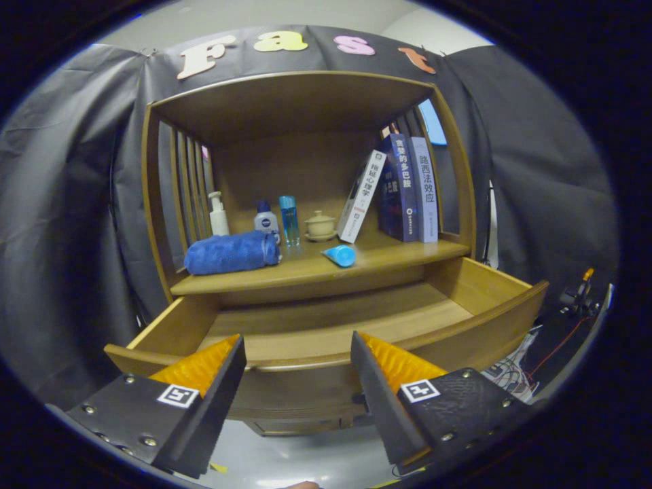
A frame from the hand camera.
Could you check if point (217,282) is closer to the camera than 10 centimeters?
No
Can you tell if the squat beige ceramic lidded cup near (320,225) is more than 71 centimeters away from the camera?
No
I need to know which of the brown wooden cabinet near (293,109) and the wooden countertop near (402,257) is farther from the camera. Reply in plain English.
My answer is the brown wooden cabinet.
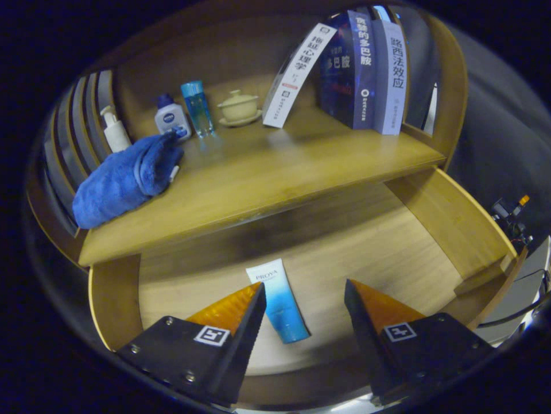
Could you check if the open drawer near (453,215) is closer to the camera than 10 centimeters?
No
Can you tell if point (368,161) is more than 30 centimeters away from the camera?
No
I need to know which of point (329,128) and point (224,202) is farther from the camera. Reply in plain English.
My answer is point (329,128).
